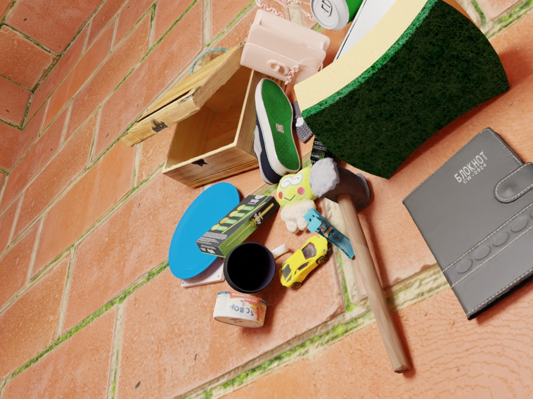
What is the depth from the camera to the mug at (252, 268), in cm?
88.8
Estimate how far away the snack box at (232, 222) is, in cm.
95.4
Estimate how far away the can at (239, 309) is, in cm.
86.0
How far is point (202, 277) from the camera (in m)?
1.042
